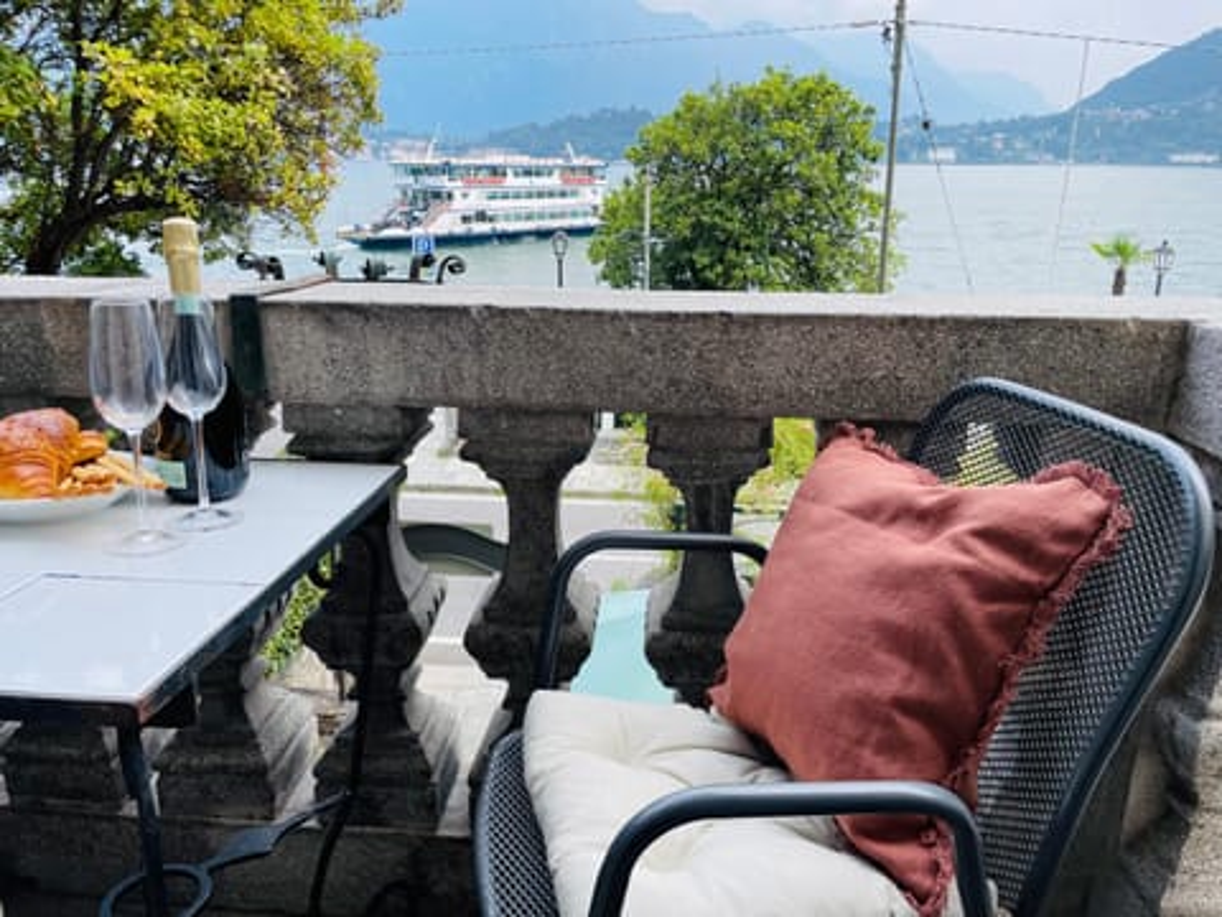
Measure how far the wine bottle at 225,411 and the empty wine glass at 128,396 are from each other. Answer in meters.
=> About 0.09 m
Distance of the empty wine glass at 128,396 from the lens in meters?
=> About 1.46 m
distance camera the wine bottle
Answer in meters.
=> About 1.50 m
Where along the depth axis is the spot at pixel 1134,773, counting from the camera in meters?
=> About 1.52 m
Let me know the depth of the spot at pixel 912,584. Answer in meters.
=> About 1.43 m
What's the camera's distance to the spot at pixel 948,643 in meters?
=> About 1.42 m
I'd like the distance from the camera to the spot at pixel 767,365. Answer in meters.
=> About 1.51 m
